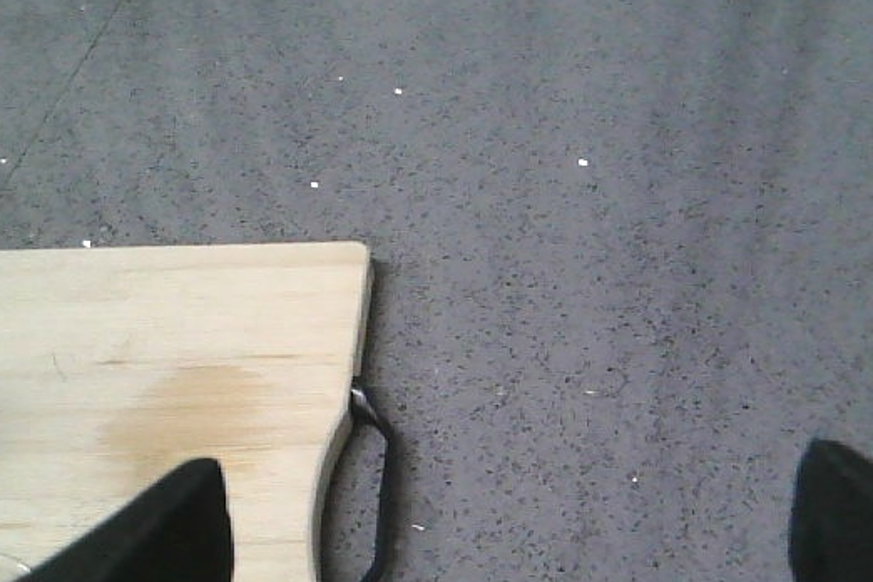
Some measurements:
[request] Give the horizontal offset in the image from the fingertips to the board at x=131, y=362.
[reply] From here, 16.2 centimetres left.
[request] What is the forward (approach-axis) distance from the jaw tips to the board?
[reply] Roughly 22.2 centimetres ahead of the tips.
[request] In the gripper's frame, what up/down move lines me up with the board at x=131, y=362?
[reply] It's 8.3 centimetres down in the gripper's frame.
